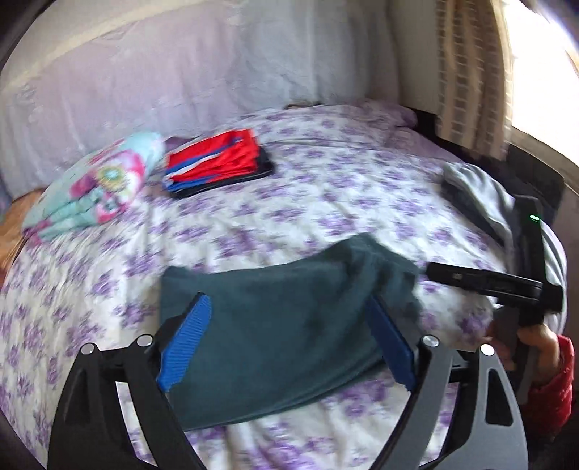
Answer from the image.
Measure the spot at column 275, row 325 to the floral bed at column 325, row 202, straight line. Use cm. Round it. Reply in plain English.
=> It comes to 26 centimetres.
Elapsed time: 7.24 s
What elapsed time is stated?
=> The stated elapsed time is 7.24 seconds.
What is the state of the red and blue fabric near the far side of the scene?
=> The red and blue fabric is folded and lies on top of a dark item.
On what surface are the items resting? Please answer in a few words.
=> A bed with floral bedding
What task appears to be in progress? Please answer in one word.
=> Folding
